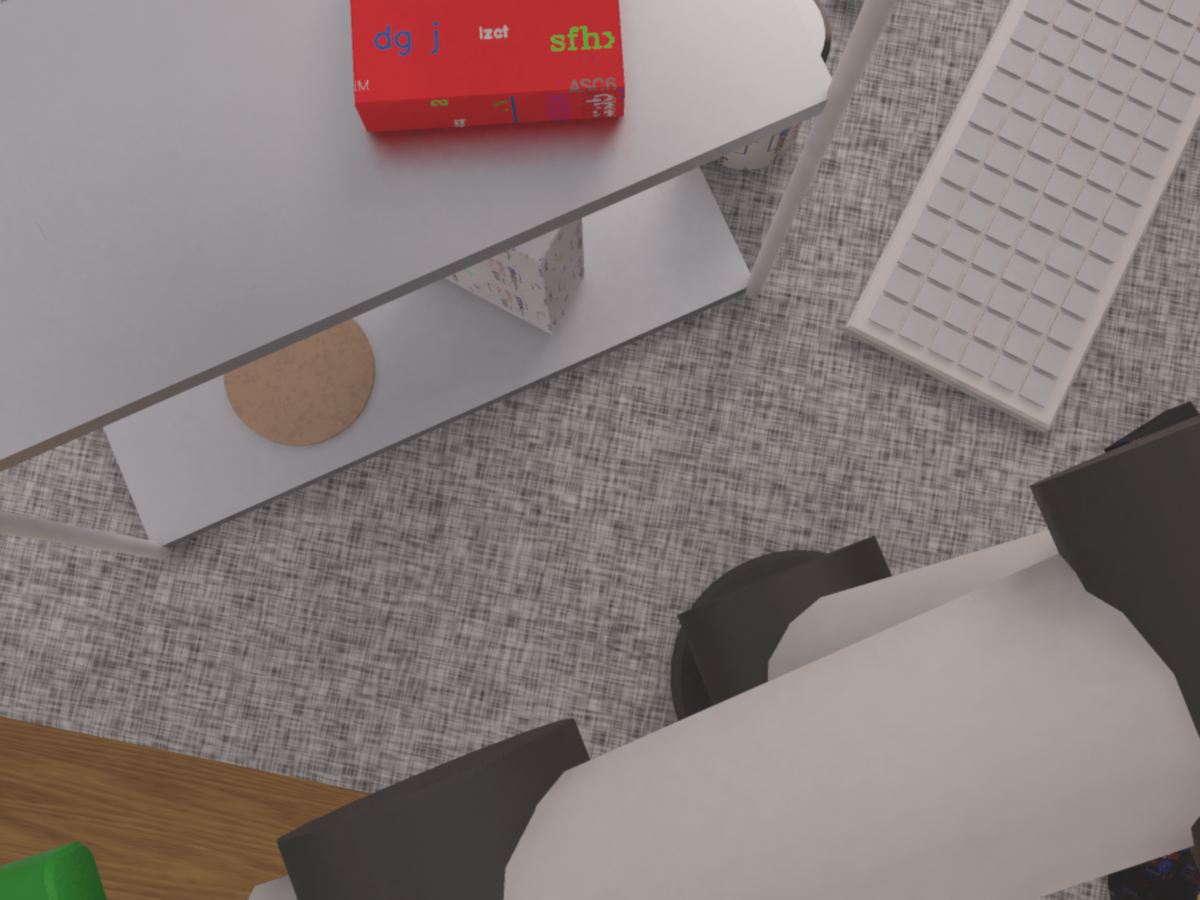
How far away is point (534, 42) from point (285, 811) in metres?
1.129

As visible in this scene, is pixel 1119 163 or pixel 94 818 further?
pixel 94 818

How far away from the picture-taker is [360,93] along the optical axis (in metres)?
0.493

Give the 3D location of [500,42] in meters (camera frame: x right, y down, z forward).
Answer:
(-0.035, -0.144, 0.496)

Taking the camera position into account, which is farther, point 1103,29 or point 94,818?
point 94,818

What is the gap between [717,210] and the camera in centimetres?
81.4

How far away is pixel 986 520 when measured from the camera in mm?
805

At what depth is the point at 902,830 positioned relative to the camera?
36.5 cm

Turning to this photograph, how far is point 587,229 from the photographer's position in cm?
81.2

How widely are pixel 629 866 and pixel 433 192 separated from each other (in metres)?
0.254

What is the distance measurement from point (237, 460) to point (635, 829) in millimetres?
459

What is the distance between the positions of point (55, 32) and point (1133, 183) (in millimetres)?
589

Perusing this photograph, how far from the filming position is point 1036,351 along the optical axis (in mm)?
804

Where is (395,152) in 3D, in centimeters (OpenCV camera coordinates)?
(-7.6, -11.0, 52.0)

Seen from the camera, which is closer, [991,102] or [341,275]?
[341,275]

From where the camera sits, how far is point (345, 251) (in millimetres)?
515

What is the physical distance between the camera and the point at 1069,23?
0.826m

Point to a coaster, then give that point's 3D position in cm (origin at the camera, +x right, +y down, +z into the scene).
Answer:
(306, 387), at (-16.7, -3.6, 79.7)
